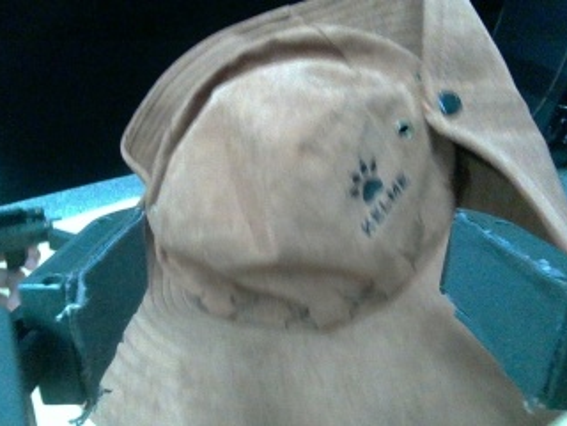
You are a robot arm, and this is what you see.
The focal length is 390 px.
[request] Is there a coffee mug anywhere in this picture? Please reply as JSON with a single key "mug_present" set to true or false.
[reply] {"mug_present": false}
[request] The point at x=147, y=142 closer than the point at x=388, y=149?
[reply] no
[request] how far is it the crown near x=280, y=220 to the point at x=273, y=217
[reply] 0.4 cm
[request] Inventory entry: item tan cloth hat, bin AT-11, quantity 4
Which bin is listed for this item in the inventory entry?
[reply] The item is listed in bin AT-11.
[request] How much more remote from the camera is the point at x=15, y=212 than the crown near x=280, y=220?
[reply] 16.5 cm
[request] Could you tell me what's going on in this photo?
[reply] A tan fabric hat with a dark paw print and the word KELME fills most of the view, with one side of its brim folded up by a snap. Dark teal gripper parts show on the left and right, and the background behind the hat is mostly dark.
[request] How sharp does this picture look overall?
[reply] Soft and slightly blurry, with some grain
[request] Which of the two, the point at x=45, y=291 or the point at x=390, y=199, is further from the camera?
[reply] the point at x=390, y=199
